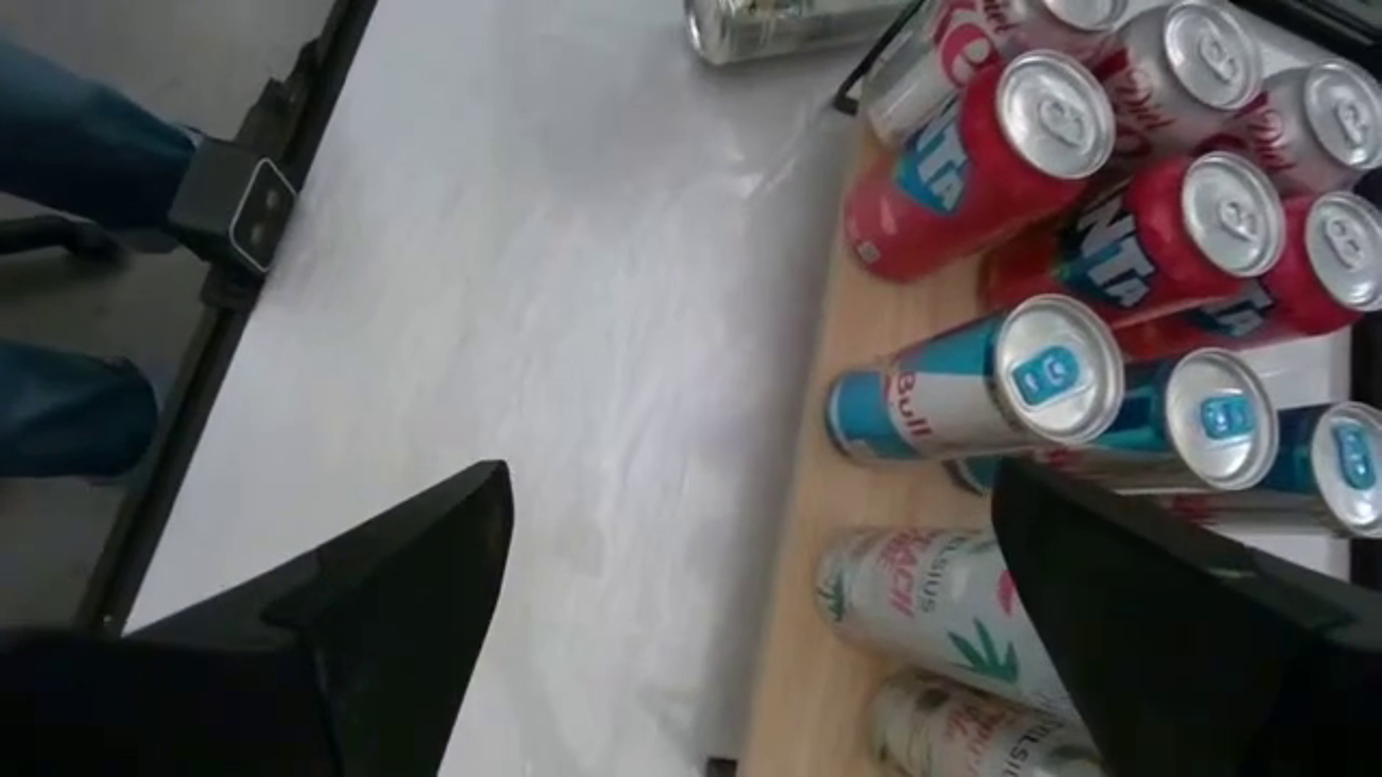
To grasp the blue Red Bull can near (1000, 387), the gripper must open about 4.7 centimetres.
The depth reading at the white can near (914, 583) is 26.2 centimetres.
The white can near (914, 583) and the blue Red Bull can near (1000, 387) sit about 8.2 centimetres from each other.
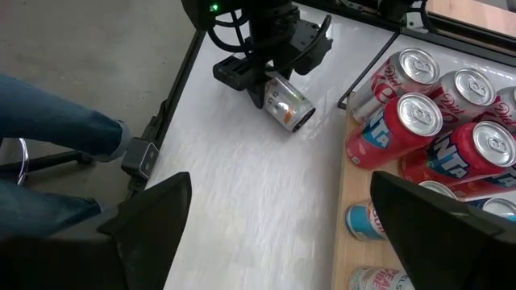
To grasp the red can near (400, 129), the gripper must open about 5.9 centimetres.
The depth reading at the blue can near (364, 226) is 30.5 centimetres.
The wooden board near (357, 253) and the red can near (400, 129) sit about 17.0 centimetres from each other.
